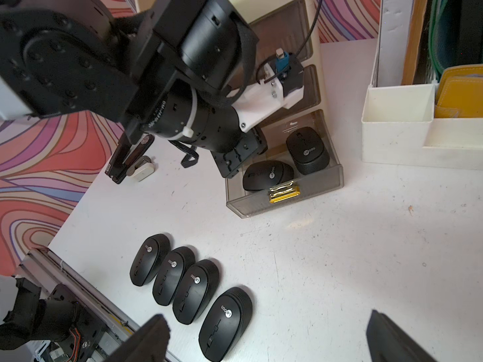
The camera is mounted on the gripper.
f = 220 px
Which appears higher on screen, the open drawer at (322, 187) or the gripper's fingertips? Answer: The open drawer at (322, 187).
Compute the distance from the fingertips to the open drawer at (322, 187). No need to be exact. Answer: Approximately 301mm.
